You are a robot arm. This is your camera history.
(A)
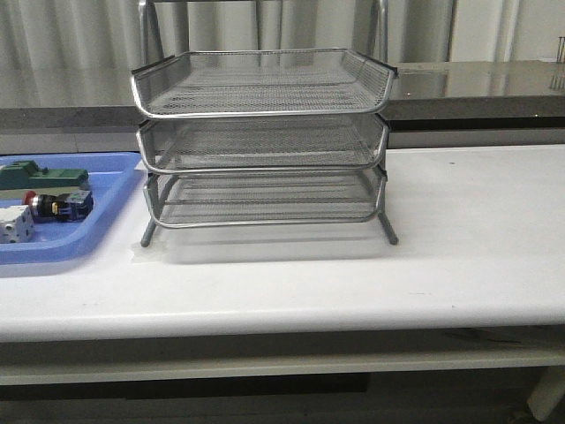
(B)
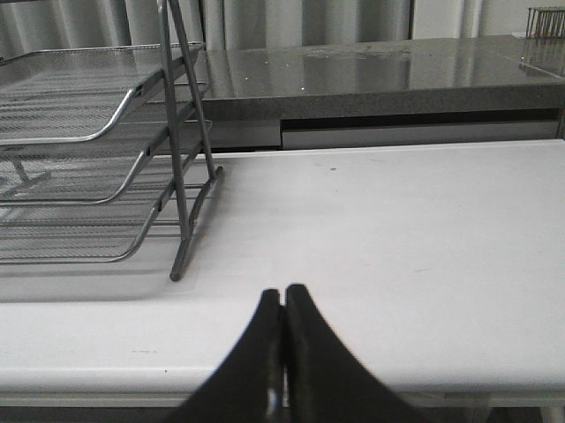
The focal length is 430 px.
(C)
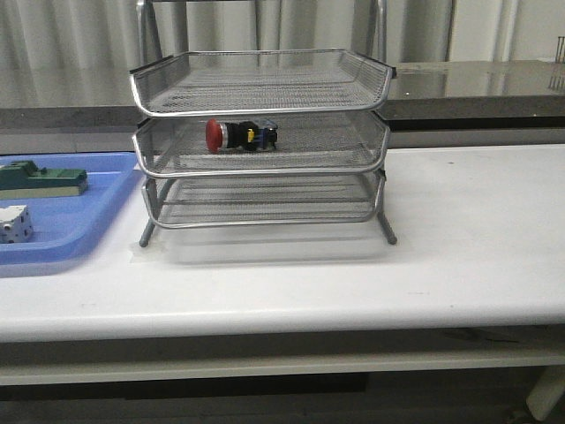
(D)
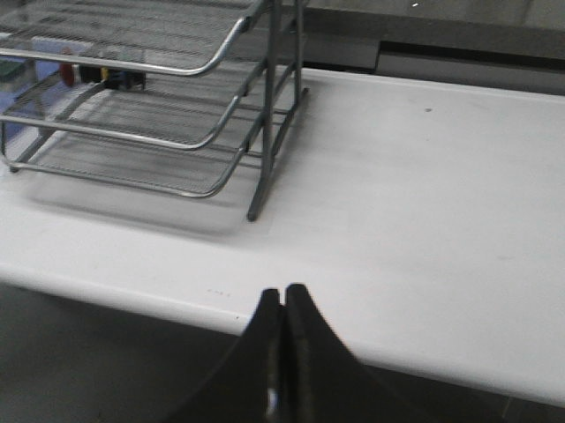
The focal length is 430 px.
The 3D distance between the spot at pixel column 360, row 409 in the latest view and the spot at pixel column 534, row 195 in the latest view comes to 0.506 metres.
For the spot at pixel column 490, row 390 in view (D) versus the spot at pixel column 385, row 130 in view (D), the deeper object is the spot at pixel column 385, row 130 in view (D).
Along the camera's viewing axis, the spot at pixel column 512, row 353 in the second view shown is 0.339 metres out.
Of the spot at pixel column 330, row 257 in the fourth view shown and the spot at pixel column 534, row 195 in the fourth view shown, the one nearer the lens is the spot at pixel column 330, row 257 in the fourth view shown.
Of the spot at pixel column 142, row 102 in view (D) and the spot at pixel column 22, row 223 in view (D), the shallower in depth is the spot at pixel column 22, row 223 in view (D).
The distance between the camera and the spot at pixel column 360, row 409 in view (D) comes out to 0.062 metres.
